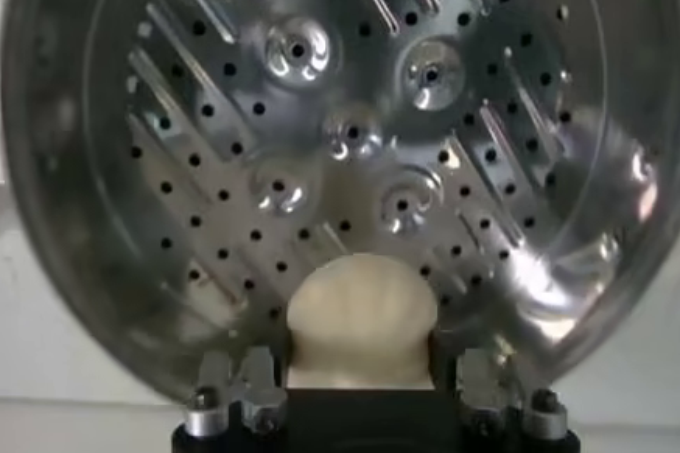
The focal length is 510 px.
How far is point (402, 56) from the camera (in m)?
0.268
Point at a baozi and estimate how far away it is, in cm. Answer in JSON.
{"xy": [358, 321], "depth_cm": 22.5}
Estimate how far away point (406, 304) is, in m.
0.228
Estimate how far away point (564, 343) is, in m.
0.250
